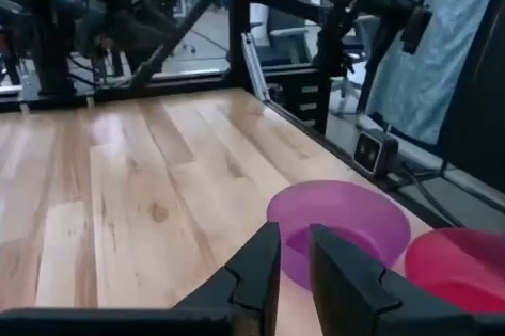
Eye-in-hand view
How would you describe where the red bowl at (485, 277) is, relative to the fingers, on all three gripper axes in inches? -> right by 6.7, down by 4.4 and forward by 5.5
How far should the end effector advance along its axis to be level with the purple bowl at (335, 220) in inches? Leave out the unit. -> 8.7
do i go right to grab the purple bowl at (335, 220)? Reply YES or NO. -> YES
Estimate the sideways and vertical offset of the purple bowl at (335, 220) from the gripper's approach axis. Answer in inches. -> right by 2.4 and down by 3.9
